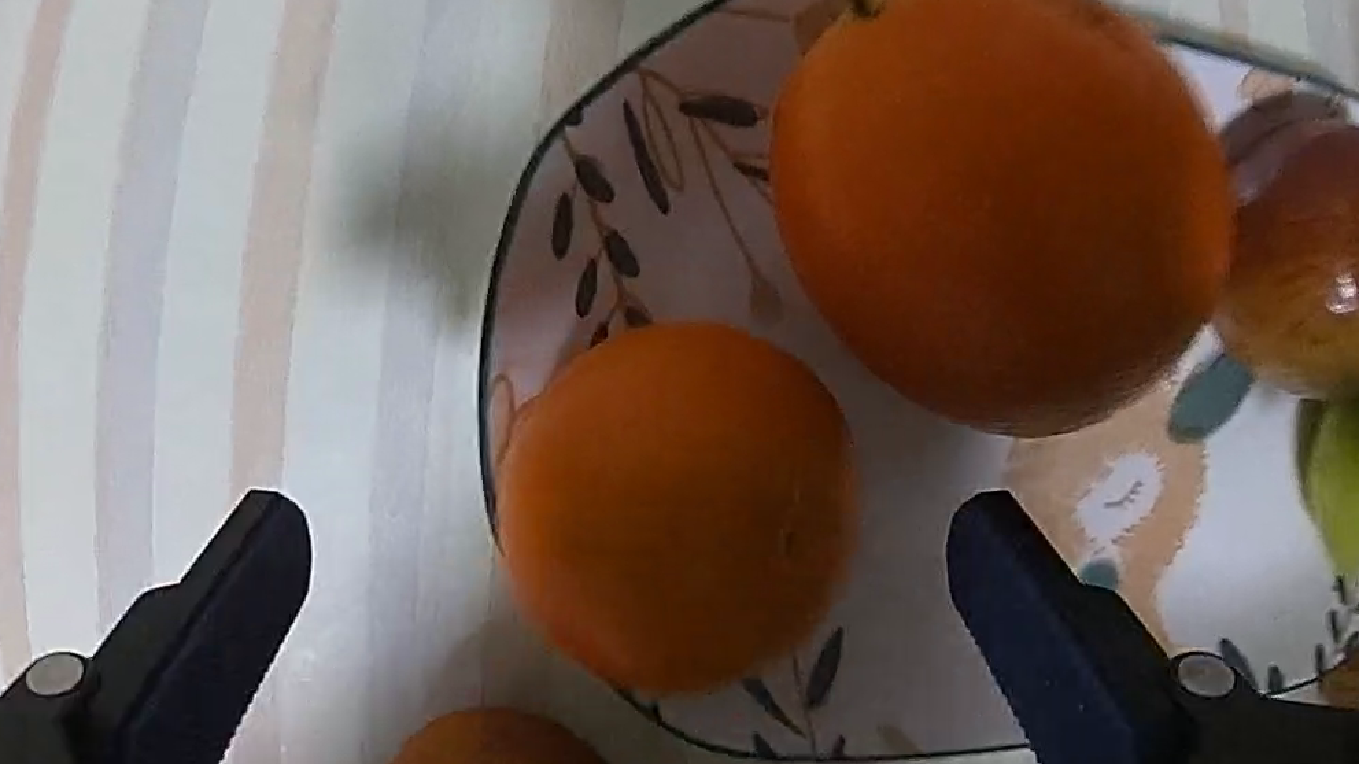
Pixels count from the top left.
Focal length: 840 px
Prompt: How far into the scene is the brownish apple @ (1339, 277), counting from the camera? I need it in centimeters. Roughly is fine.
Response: 12

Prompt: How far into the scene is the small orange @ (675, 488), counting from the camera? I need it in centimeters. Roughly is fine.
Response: 11

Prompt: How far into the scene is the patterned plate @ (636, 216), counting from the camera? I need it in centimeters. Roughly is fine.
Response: 16

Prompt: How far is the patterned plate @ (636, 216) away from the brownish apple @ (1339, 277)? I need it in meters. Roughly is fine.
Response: 0.14

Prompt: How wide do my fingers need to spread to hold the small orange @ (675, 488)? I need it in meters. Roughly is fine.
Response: 0.05

